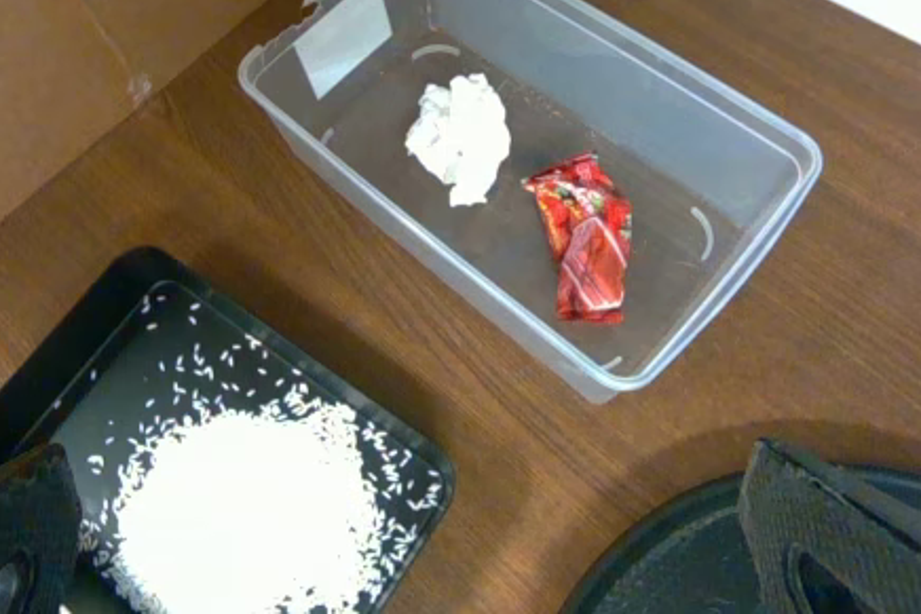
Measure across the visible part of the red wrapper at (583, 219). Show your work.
Real span ≈ 11.1 cm
Endpoints: (568, 160), (611, 321)
Span in the image = √((611 − 568)² + (321 − 160)²) = 167 px
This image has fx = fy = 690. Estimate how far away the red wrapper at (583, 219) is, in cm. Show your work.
Depth = focal length × real span / span in the image = 690 × 11.1 / 167 = 45.9 cm
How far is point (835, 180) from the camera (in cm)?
46.9
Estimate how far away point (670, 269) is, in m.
0.453
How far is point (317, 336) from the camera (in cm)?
46.0
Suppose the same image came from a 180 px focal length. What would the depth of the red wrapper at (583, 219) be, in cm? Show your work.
Depth = focal length × real span / span in the image = 180 × 11.1 / 167 = 12.0 cm
